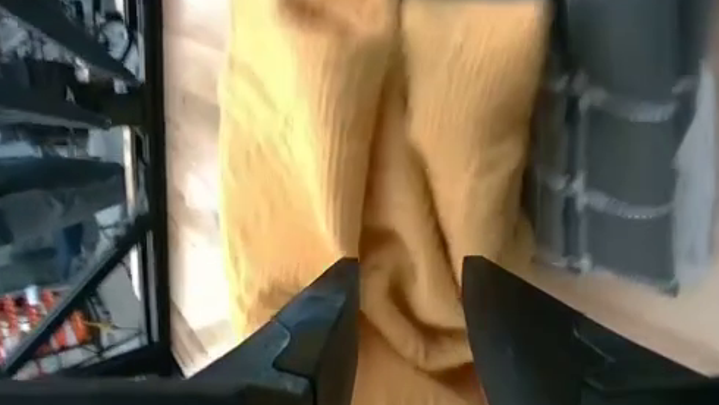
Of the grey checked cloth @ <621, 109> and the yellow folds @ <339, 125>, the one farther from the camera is the yellow folds.
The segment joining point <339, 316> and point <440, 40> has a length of 8 centimeters.
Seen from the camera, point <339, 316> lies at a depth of 7 centimeters.
